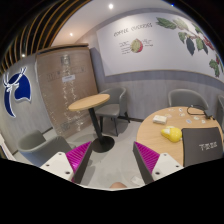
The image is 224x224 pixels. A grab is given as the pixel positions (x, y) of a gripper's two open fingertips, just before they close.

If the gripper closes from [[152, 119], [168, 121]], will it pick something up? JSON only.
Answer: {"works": true}

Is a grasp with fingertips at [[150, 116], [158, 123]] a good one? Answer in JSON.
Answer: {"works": false, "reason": "slips"}

